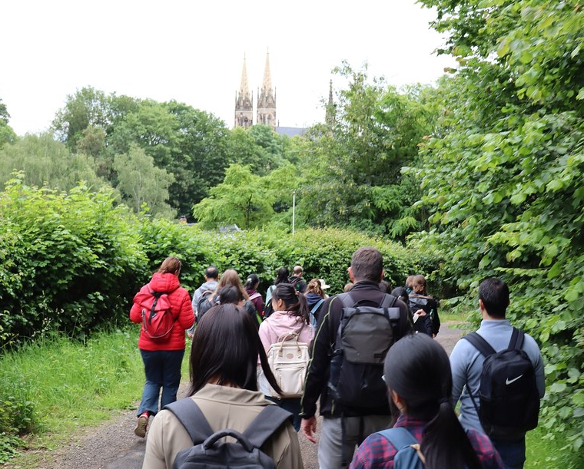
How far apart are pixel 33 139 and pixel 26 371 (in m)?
50.3

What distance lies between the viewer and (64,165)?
53546 millimetres

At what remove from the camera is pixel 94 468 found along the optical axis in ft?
23.4

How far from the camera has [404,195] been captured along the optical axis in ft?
128

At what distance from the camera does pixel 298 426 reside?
6.87 meters

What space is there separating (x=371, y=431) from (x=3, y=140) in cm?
7136

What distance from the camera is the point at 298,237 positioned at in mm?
24641

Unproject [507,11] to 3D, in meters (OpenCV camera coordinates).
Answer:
(2.25, -2.33, 6.93)

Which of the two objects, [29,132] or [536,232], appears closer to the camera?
[536,232]

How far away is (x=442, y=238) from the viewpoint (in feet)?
31.0

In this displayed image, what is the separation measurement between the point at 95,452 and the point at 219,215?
43002mm

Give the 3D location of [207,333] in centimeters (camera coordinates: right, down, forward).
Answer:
(-35, 40, 270)

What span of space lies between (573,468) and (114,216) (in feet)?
33.3

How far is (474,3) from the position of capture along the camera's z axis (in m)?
8.82

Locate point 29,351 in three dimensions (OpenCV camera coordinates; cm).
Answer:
(-417, 185, 1054)

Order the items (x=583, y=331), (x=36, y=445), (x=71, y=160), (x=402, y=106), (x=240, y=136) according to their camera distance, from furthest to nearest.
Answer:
(x=240, y=136), (x=71, y=160), (x=402, y=106), (x=36, y=445), (x=583, y=331)

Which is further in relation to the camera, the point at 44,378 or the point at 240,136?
the point at 240,136

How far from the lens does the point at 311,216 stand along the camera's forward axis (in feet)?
148

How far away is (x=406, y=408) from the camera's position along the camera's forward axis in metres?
2.47

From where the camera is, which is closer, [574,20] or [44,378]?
[574,20]

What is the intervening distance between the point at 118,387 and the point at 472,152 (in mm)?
6404

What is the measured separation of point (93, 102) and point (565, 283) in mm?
76023

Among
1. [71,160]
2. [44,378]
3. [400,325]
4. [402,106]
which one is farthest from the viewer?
[71,160]
